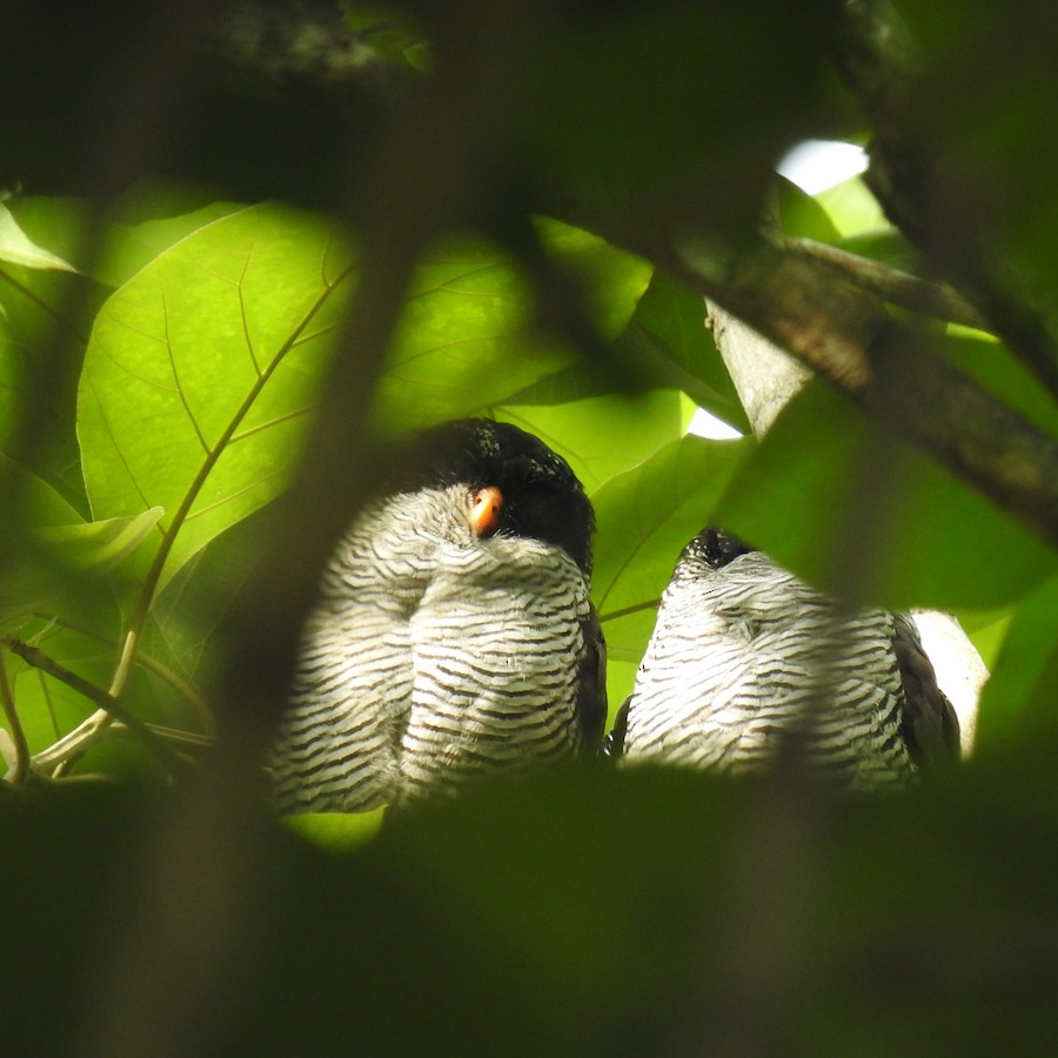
[INFO] camera distance the green leaf @ (x=211, y=374) minus the point at (x=838, y=348) (centimetres): 38.1
[INFO] the point at (x=1017, y=765) camera range (centimetres): 50.6
[INFO] the point at (x=288, y=61) depth (from camera) (centimetres): 52.0
[INFO] the point at (x=133, y=348) camera distance (centimetres): 92.4
